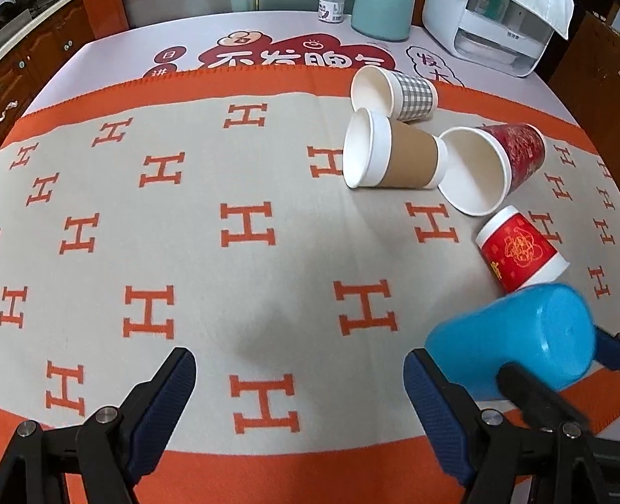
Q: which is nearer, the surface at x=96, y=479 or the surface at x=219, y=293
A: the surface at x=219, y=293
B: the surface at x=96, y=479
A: B: the surface at x=96, y=479
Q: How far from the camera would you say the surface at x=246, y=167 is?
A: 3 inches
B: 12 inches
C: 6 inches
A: B: 12 inches
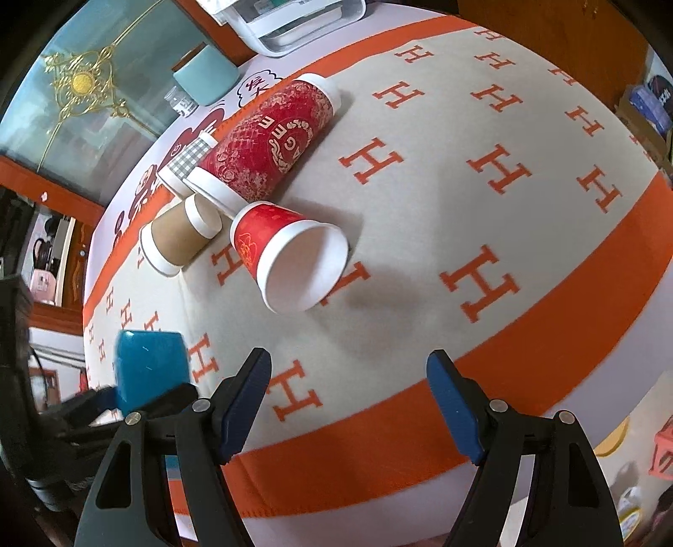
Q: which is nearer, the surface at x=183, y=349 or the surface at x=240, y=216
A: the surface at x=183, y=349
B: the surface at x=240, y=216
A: A: the surface at x=183, y=349
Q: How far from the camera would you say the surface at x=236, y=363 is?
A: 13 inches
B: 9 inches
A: B: 9 inches
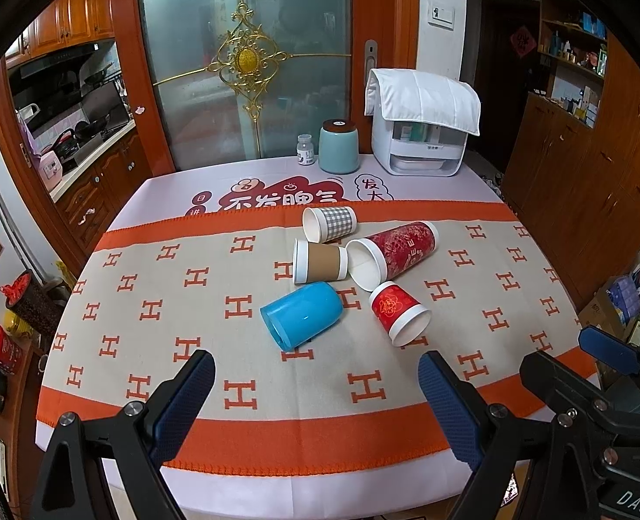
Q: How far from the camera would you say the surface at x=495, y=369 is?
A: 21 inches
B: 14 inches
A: B: 14 inches
